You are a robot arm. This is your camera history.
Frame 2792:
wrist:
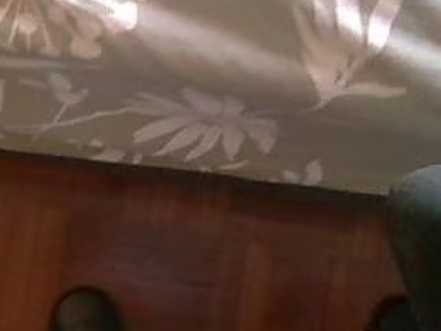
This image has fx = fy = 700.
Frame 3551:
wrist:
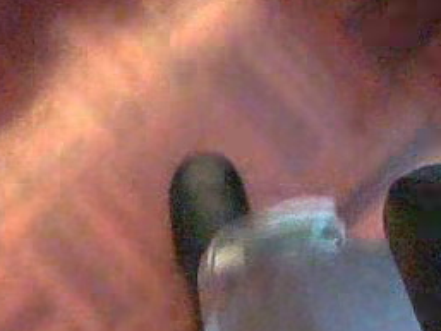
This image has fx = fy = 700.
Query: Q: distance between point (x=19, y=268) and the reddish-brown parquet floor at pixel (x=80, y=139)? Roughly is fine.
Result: 13 centimeters
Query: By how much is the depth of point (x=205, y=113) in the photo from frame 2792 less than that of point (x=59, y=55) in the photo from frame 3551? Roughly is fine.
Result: 29 centimeters
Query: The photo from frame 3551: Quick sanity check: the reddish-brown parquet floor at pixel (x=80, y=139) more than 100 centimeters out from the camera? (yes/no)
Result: no
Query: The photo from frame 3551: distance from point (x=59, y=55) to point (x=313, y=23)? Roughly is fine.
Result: 23 centimeters
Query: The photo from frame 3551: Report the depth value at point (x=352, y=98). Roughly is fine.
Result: 65 centimeters
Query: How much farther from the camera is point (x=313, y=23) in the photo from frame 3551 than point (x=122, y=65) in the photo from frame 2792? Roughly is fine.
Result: 36 centimeters
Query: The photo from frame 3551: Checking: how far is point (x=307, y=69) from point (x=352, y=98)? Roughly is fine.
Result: 5 centimeters
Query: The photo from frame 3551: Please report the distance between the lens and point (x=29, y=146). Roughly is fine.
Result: 62 centimeters
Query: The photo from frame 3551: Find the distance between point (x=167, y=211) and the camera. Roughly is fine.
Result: 62 centimeters
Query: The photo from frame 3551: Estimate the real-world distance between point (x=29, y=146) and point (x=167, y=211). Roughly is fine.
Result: 14 centimeters
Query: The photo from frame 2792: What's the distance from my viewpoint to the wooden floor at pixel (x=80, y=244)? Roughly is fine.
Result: 66 centimeters
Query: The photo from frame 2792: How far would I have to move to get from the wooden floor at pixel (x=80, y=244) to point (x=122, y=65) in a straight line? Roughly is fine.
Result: 40 centimeters
